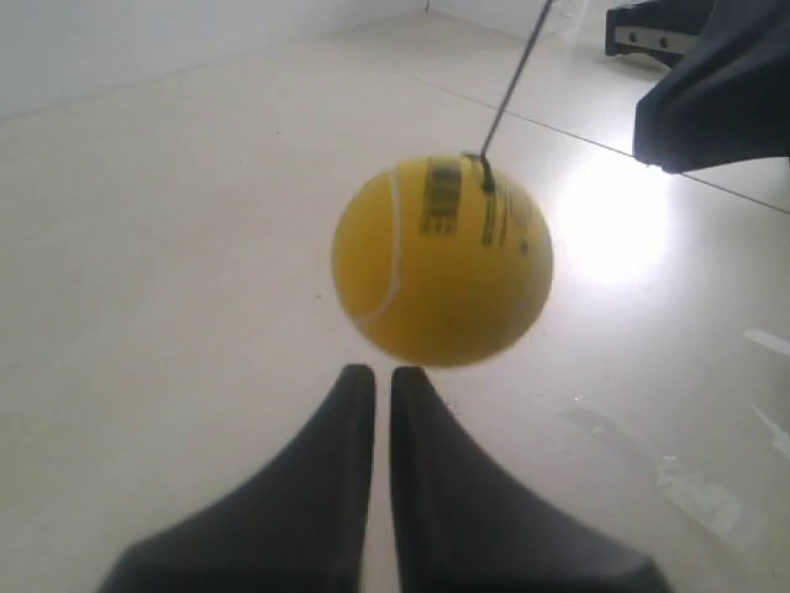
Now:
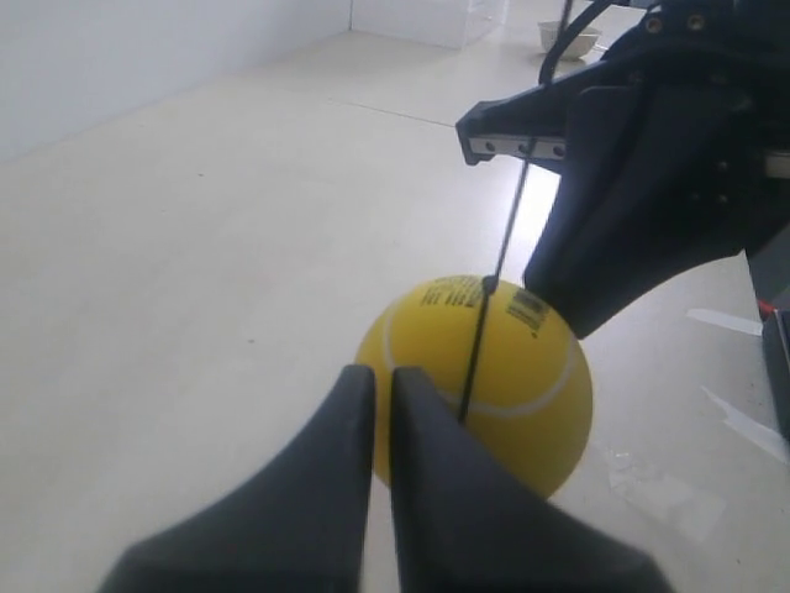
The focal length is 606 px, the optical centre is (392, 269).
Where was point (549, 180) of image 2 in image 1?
[616, 185]
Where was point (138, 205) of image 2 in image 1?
[217, 154]
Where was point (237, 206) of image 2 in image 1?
[310, 168]
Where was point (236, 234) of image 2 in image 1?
[308, 194]
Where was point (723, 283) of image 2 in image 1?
[783, 309]
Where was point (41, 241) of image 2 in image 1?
[126, 175]
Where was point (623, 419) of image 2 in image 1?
[673, 424]
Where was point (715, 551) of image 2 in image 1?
[752, 561]
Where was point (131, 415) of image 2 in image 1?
[205, 348]
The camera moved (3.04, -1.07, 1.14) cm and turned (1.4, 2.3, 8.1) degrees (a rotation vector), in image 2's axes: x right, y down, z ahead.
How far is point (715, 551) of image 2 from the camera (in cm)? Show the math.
Same point in image 1: (752, 561)
Lens distortion: small
Corrected for the turn = (752, 561) rotated by (-1.4, -2.3, -8.1) degrees = (761, 521)
Disparity in x = 761 - 715 = 46 px
Pixels from centre = 761 - 392 = 369 px
Depth = (focal length * move right - pixels from centre * move ahead) / disparity = (606 * 3.04 - 369 * 1.14) / 46 = (1842.24 - 420.66) / 46 = 1421.58 / 46 = 30.9 cm
